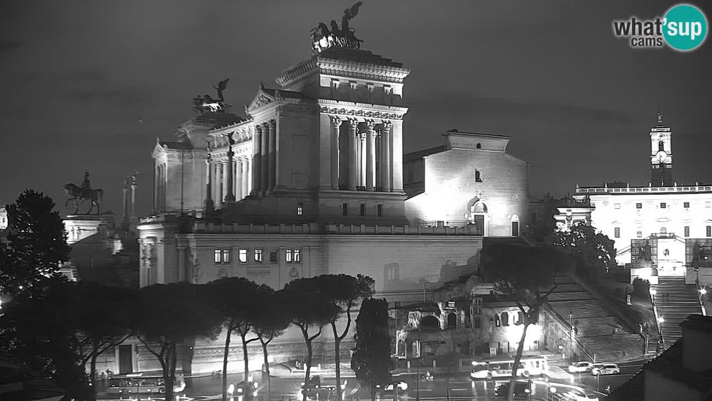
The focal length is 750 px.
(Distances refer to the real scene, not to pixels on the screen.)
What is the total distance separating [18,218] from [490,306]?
4158 cm

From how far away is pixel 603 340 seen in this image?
226 ft

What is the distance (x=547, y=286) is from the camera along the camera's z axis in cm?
7038

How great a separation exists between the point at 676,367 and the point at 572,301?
5825 cm

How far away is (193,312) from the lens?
1945 inches

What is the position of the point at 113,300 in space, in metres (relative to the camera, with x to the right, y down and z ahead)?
(-15.97, 6.57, 49.09)

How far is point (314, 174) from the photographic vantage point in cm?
7819

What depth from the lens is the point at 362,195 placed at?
7906 centimetres

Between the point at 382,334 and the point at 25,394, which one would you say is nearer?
the point at 25,394

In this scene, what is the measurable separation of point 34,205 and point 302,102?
2898 cm

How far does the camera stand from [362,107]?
7912 centimetres

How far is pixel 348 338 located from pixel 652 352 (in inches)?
1121

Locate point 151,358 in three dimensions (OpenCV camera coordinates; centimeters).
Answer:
(-1700, 1316, 6206)

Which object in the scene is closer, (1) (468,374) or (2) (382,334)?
(2) (382,334)

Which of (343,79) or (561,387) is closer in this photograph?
(561,387)

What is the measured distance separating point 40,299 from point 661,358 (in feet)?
127

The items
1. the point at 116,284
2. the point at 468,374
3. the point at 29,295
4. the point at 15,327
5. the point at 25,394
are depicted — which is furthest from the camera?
the point at 116,284

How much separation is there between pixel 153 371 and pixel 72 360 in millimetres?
18823

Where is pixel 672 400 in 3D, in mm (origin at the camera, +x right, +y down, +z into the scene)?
(7321, 4629, 17281)

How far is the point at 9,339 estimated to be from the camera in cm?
4347

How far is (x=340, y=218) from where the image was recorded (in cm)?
7750

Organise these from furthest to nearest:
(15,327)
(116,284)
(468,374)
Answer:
(116,284) > (468,374) > (15,327)

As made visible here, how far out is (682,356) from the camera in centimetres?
1898
